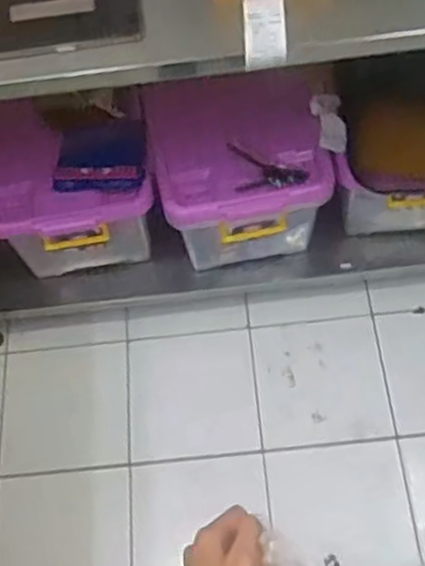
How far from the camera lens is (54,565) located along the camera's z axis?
147.1cm

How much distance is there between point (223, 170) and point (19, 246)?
51.0 centimetres

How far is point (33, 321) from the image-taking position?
1.612m

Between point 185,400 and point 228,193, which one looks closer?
point 228,193

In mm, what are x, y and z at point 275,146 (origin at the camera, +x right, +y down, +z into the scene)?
(127, -276, 1384)

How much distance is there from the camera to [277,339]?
1.639 m

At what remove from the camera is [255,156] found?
137.9 cm

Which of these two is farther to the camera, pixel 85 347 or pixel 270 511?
pixel 85 347

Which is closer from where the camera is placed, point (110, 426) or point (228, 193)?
point (228, 193)

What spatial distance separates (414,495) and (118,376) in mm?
716

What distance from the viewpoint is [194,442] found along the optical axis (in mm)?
1568

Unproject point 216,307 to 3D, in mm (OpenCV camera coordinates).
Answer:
(10, 61, 1667)

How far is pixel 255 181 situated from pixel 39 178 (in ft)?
1.587

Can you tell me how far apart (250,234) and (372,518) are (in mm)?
662

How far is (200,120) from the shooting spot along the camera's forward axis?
1362 mm

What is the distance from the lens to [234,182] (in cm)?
138.8

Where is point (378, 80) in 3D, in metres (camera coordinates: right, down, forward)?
(0.350, -0.427, 1.433)

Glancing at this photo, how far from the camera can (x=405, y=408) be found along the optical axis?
5.096 ft

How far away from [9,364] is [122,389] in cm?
26.5

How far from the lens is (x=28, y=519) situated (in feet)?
4.872

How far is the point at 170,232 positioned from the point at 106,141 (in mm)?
247
